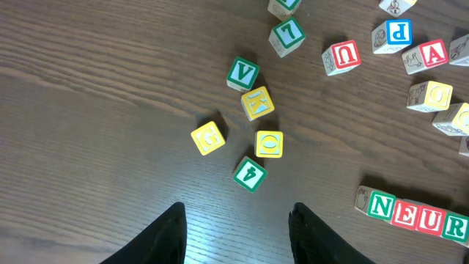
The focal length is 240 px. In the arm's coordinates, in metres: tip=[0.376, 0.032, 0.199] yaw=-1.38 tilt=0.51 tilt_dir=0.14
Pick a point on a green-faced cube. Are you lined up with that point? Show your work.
Green-faced cube: pixel (250, 172)
Spot straight below the gripper: (230, 168)
Error right in the image ≈ 0.022 m
Error up in the image ≈ -0.001 m
Image right, in the arm's axes = (cos(yaw), sin(yaw)) = (cos(-1.38), sin(-1.38)) = (0.190, -0.982)
Image up, in the arm's axes = (-sin(yaw), cos(yaw)) = (0.982, 0.190)
Move = error right × image right + error up × image up = 0.022 × (0.190, -0.982) + (-0.001) × (0.982, 0.190) = (0.003, -0.022) m
New position = tip + move = (0.376, 0.032) + (0.003, -0.022) = (0.379, 0.010) m
Length of the move = √(0.003² + (-0.022)²) = 0.022 m
Lined up (within 0.02 m)? 0.022 ≥ 0.02, so no
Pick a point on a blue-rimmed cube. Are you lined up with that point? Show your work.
Blue-rimmed cube: pixel (391, 36)
Spot straight below the gripper: (230, 168)
Error right in the image ≈ 0.188 m
Error up in the image ≈ 0.159 m
Image right, in the arm's axes = (cos(yaw), sin(yaw)) = (cos(-1.38), sin(-1.38)) = (0.190, -0.982)
Image up, in the arm's axes = (-sin(yaw), cos(yaw)) = (0.982, 0.190)
Move = error right × image right + error up × image up = 0.188 × (0.190, -0.982) + 0.159 × (0.982, 0.190) = (0.192, -0.154) m
New position = tip + move = (0.376, 0.032) + (0.192, -0.154) = (0.568, -0.122) m
Length of the move = √(0.192² + (-0.154)²) = 0.246 m
Lined up (within 0.02 m)? 0.246 ≥ 0.02, so no
